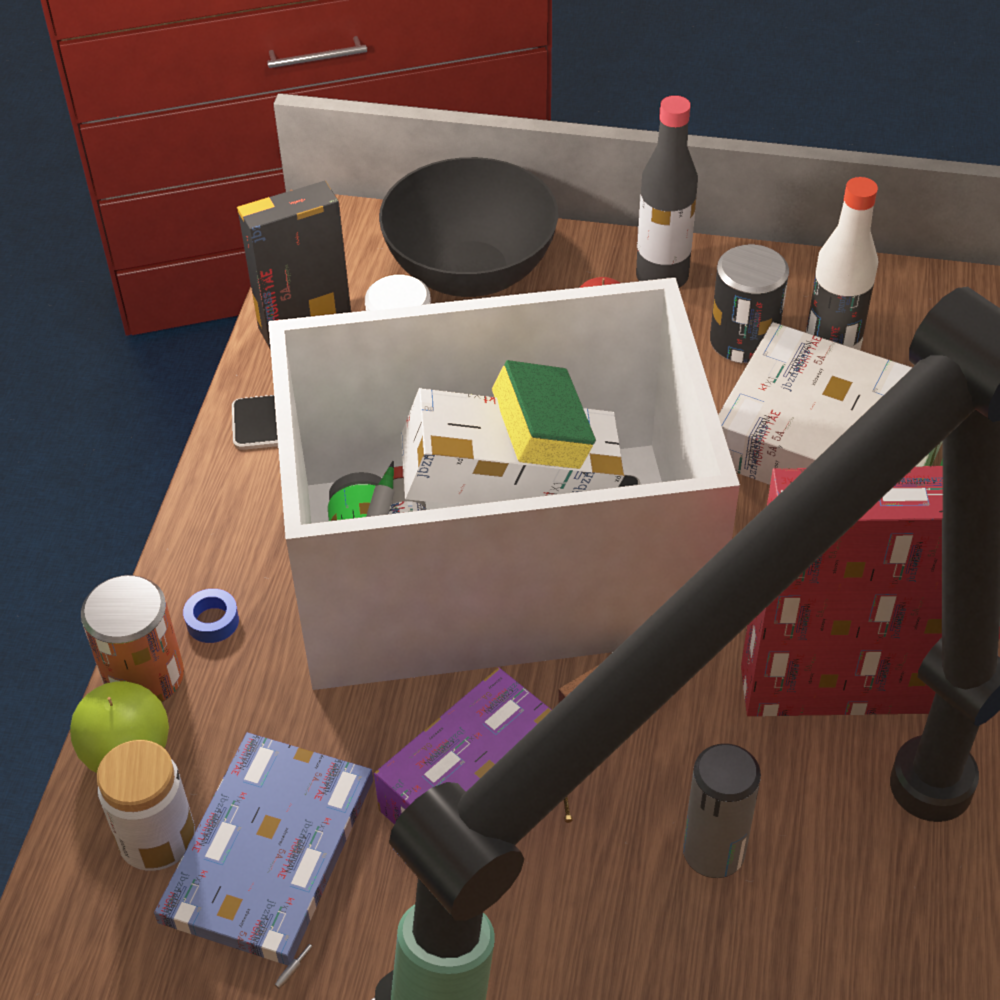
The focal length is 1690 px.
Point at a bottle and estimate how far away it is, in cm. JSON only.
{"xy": [668, 200], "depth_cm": 179.3}
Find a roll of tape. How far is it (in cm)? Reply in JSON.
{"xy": [215, 628], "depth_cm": 157.5}
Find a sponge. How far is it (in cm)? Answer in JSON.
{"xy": [543, 415], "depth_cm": 149.3}
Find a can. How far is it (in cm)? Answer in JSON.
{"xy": [721, 810], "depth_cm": 133.3}
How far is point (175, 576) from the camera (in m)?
1.639
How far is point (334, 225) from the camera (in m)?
1.756
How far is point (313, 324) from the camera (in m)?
1.548
